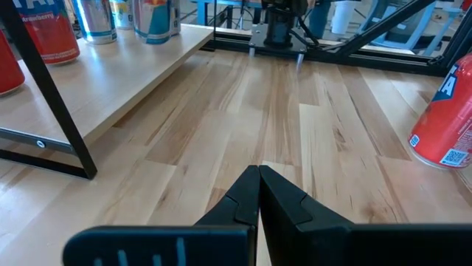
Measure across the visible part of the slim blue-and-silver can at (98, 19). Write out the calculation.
Real size: about 5.1 cm
Endpoints: (80, 24), (112, 16)
Apparent size = sqrt((112 - 80)^2 + (24 - 16)^2) = 33 px
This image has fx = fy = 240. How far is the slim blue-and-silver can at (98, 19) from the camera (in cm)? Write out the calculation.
Depth = focal length * real size / apparent size = 240 * 5.1 / 33 = 37.1 cm
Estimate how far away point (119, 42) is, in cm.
41.3
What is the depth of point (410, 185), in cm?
25.4
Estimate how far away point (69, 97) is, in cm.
26.0
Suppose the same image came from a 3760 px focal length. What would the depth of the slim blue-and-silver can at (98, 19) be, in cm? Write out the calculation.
Depth = focal length * real size / apparent size = 3760 * 5.1 / 33 = 581.1 cm
